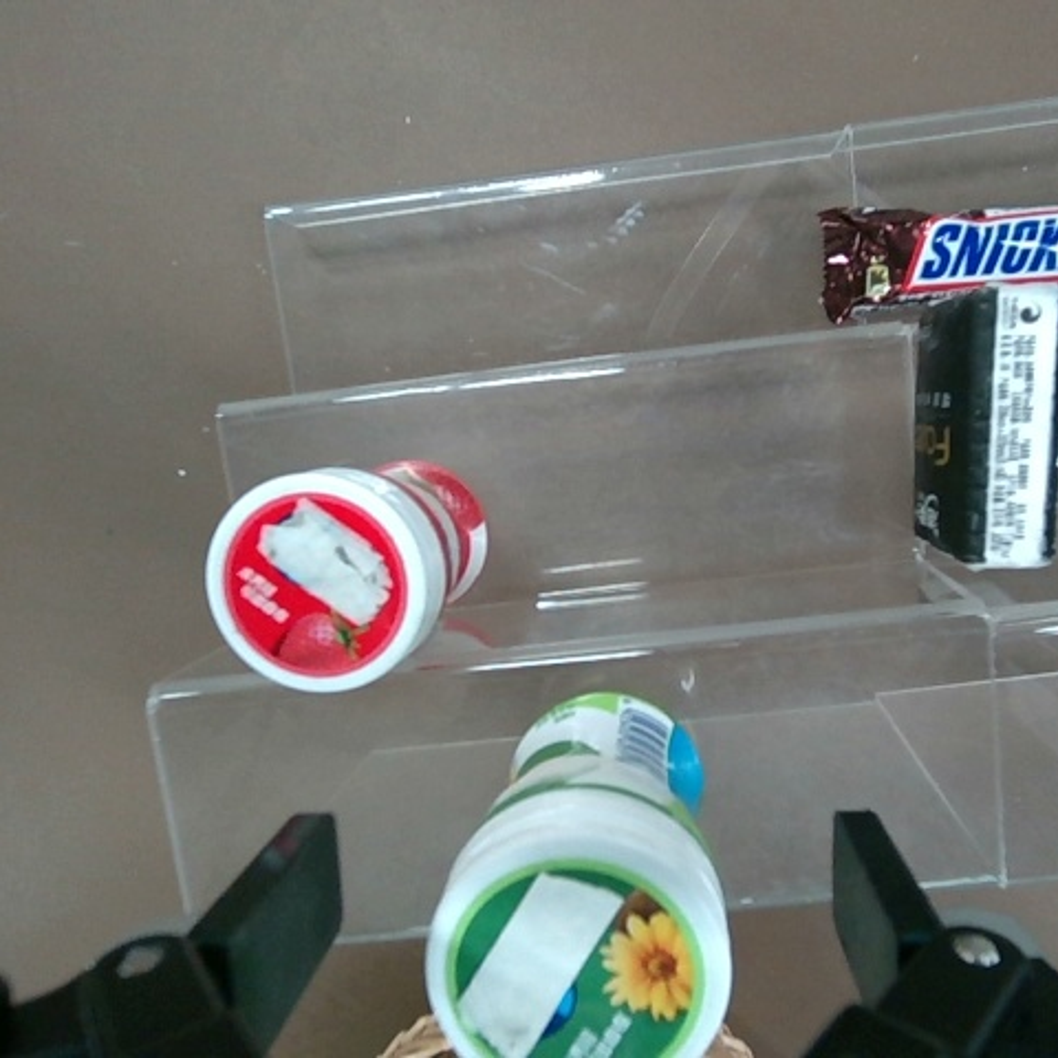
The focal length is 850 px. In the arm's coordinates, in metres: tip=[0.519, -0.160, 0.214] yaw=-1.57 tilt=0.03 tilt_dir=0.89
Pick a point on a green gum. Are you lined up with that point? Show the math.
Green gum: at (578, 924)
Going straight down, the gripper lands at: (589, 821)
Error right in the image: about -0.001 m
Error up in the image: about -0.013 m
Image right, in the arm's axes = (cos(yaw), sin(yaw)) = (cos(-1.57), sin(-1.57)) = (0.001, -1.000)
Image up, in the arm's axes = (-sin(yaw), cos(yaw)) = (1.000, 0.001)
Move = error right * image right + error up * image up = -0.001 * (0.001, -1.000) + (-0.013) * (1.000, 0.001) = (-0.013, 0.001) m
Goal = tip + move = (0.519, -0.160) + (-0.013, 0.001) = (0.506, -0.159) m
Length of the move = sqrt((-0.013)^2 + 0.001^2) = 0.013 m
Lined up (within 0.02 m)? 0.013 < 0.02, so yes
